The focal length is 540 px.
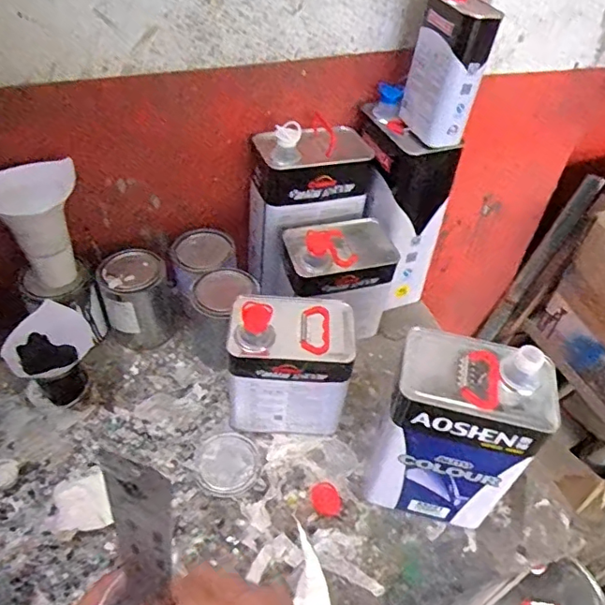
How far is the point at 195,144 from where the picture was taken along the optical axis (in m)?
0.863

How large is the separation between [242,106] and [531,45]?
42.9cm

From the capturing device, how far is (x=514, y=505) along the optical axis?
0.760 m

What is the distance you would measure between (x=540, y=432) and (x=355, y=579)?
305mm

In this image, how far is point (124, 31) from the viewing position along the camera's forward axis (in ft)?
2.430

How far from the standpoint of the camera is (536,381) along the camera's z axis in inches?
23.50

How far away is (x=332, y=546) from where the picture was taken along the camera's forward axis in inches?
27.77

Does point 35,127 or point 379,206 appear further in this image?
point 379,206

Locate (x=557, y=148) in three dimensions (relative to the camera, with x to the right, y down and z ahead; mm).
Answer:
(455, -275, 965)

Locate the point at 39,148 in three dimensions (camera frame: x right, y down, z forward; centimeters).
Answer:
(-34.4, -20.2, 70.8)

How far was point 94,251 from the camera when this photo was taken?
85.1 centimetres

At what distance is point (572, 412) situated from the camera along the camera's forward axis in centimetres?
136.1

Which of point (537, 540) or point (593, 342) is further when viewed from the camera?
point (593, 342)

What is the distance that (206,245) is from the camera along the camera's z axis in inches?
35.88

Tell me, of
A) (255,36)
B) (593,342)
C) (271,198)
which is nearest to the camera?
(255,36)

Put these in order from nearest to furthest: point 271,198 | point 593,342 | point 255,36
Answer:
point 255,36
point 271,198
point 593,342

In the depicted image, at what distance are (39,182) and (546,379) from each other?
0.699m

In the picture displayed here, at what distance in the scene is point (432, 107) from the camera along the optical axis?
0.776m

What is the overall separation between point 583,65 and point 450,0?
0.271 m

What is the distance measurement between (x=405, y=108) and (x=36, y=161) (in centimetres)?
53.3

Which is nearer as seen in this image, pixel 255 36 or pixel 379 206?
pixel 255 36

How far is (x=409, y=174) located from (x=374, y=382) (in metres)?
0.346

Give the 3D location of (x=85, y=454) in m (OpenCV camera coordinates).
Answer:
(-0.302, 0.212, 0.755)
